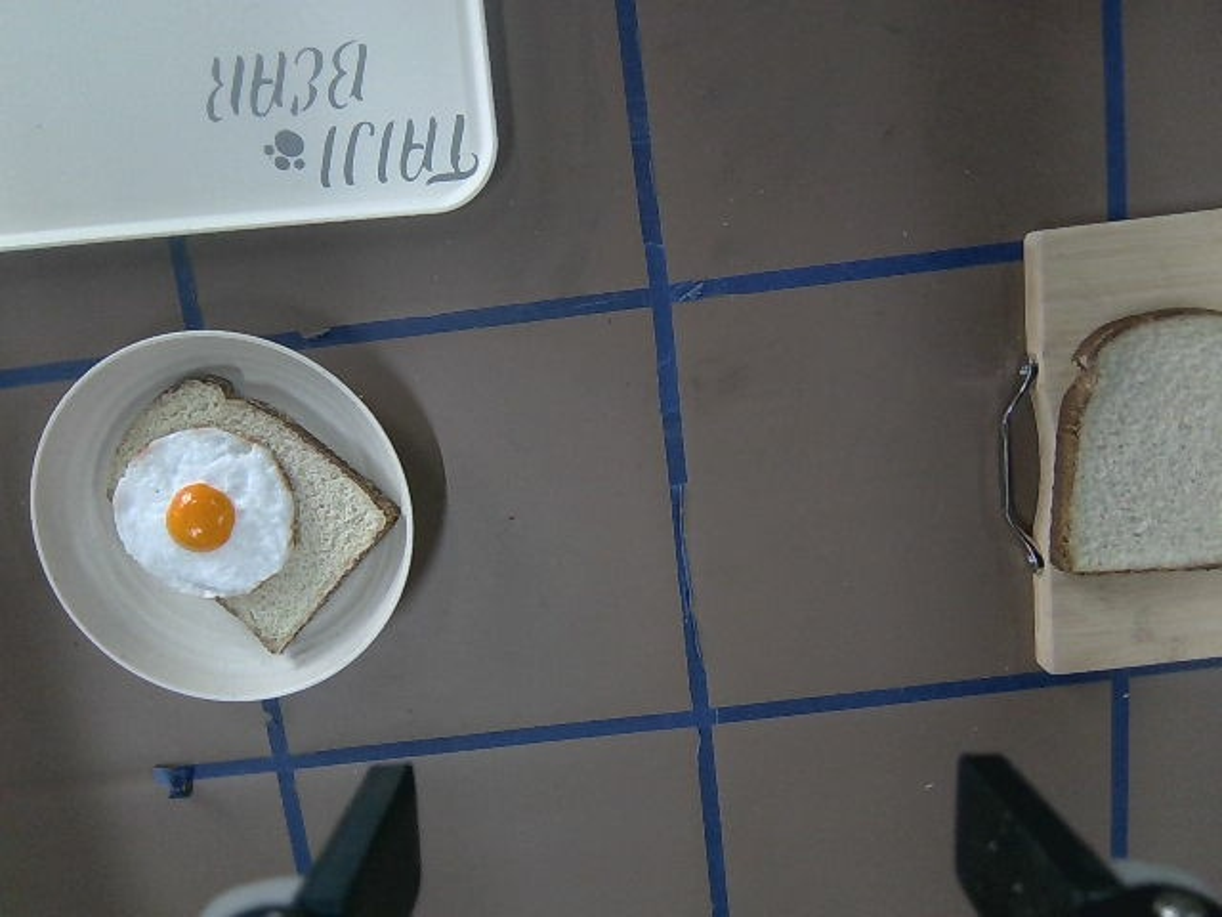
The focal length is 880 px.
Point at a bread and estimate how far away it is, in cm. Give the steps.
Position in the image: (1138, 428)
Edges: (1136, 316), (1136, 570)
Apparent size = 570 − 316 = 254 px
Real size ≈ 13.1 cm
Depth = focal length × real size ÷ apparent size = 880 × 13.1 ÷ 254 = 45.4 cm
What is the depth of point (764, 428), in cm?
47.3
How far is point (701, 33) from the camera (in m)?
0.436
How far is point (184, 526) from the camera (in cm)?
45.1
